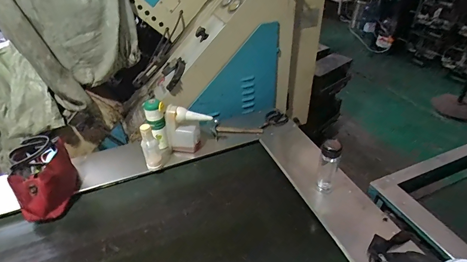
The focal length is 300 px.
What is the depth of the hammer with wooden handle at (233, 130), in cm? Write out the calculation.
Edge pixels: (214, 135), (262, 128)
Physical span ≈ 22.2 cm
Span in the image = √((262 - 214)² + (135 - 128)²) = 49 px
Distance from the camera = focal length · physical span / span in the image = 300 · 22.2 / 49 = 135.9 cm
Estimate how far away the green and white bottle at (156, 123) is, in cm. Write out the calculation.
Edge pixels: (150, 98), (165, 148)
Physical span ≈ 21.5 cm
Span in the image = √((165 - 150)² + (148 - 98)²) = 52 px
Distance from the camera = focal length · physical span / span in the image = 300 · 21.5 / 52 = 124.0 cm
